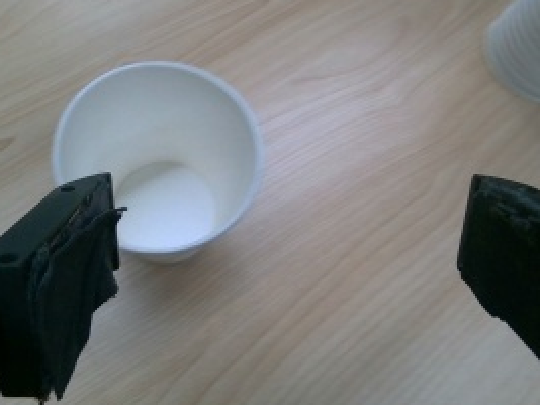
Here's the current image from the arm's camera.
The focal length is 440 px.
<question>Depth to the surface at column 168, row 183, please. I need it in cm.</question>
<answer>around 23.0 centimeters</answer>
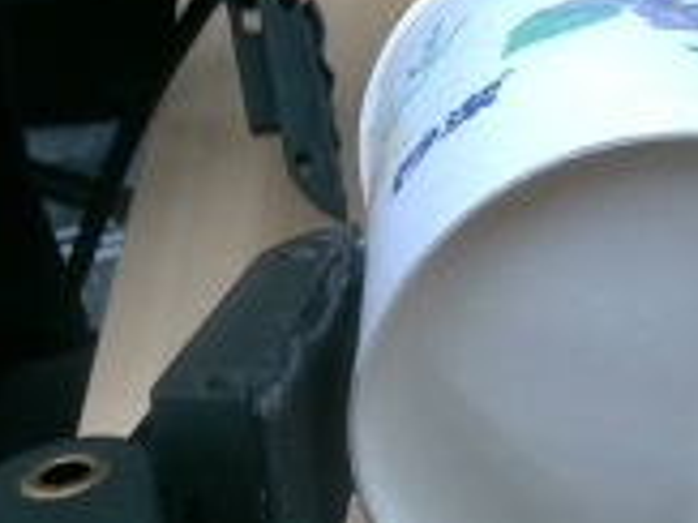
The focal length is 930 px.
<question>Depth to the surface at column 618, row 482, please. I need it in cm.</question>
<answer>around 7.8 centimeters</answer>
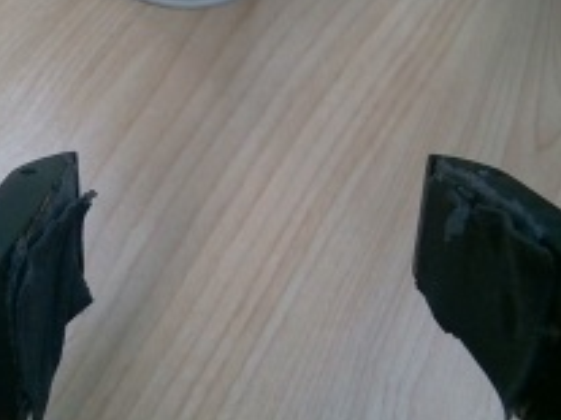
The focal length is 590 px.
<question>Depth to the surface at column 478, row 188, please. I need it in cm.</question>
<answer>around 9.5 centimeters</answer>
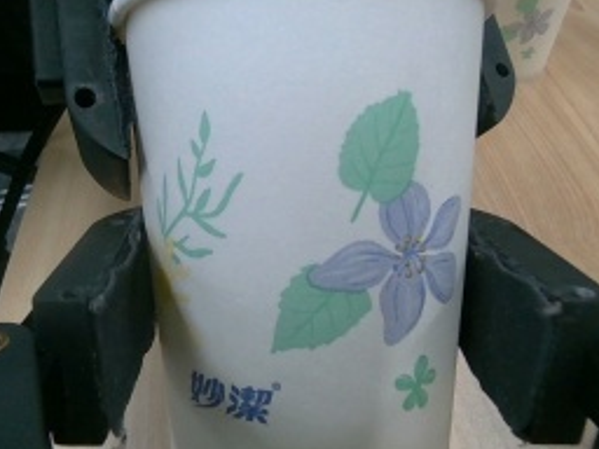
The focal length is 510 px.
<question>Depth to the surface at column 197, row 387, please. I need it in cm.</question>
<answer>around 8.0 centimeters</answer>
